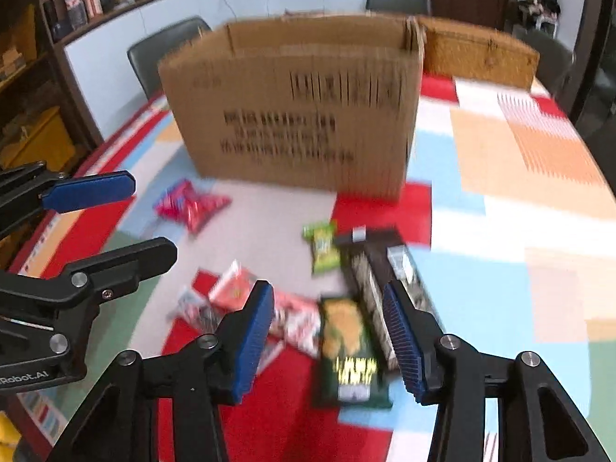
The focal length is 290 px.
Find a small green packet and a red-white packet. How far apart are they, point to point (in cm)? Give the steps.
Small green packet: at (322, 246), depth ~ 23.6 cm
Red-white packet: at (294, 320), depth ~ 19.8 cm
Difference in the image plane ~ 5.5 cm
Depth difference = 23.6 - 19.8 = 3.8 cm
Total distance = sqrt(difference in the image plane**2 + depth difference**2) = sqrt(5.5**2 + 3.8**2) = 6.7 cm
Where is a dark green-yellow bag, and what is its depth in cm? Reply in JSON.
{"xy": [352, 355], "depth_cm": 17.3}
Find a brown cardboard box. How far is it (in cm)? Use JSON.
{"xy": [296, 109], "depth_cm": 21.7}
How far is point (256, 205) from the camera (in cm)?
28.6
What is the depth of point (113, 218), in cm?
28.7
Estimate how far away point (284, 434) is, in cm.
14.9
